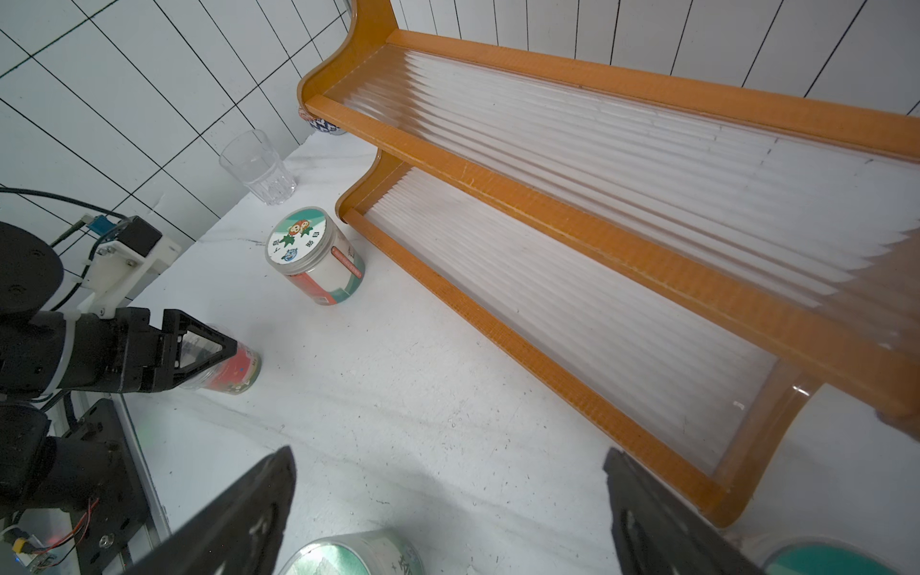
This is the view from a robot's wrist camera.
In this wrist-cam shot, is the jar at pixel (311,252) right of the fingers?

No.

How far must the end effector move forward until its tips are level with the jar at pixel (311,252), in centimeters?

26.9

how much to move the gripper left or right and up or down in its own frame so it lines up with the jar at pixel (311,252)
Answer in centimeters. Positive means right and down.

-15.1, 3.8

